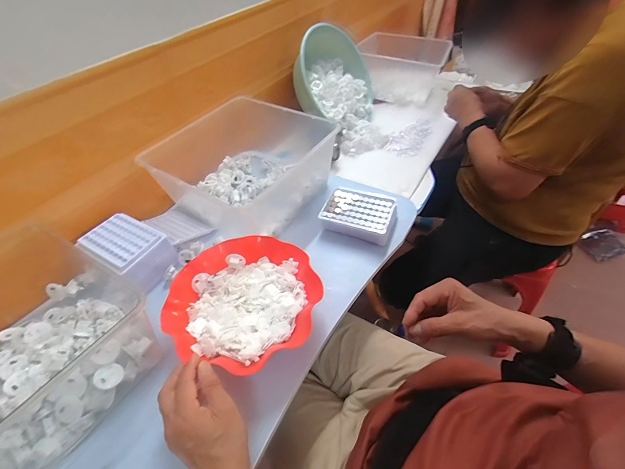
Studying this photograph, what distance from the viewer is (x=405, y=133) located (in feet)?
3.050

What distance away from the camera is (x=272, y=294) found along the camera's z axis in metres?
0.476

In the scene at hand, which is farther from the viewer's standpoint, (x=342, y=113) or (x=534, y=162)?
(x=342, y=113)

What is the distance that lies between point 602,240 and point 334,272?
5.292 ft

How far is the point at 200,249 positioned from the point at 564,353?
0.585 metres

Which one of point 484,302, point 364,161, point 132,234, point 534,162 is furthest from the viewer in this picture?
point 364,161

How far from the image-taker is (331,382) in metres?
0.581

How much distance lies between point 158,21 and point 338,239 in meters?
1.332

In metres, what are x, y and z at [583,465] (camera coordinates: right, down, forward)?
(0.192, 0.164, 0.220)

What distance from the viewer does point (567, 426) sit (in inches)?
10.12

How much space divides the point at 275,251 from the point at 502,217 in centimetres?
57.1

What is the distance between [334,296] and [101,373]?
341mm

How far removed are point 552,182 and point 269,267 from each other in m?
0.637

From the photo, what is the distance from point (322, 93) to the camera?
0.874 meters

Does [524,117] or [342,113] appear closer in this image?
[524,117]

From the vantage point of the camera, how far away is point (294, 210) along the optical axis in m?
0.635

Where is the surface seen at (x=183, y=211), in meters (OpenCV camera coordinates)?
(-0.280, -0.050, 0.670)

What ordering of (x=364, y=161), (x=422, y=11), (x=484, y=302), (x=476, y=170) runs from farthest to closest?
(x=422, y=11)
(x=364, y=161)
(x=476, y=170)
(x=484, y=302)

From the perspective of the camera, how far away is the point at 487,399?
32.4 centimetres

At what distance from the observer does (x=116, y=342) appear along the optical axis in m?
0.418

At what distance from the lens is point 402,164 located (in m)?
0.847

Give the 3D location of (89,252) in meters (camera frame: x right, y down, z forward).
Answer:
(-0.377, 0.030, 0.522)

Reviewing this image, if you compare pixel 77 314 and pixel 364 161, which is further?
pixel 364 161
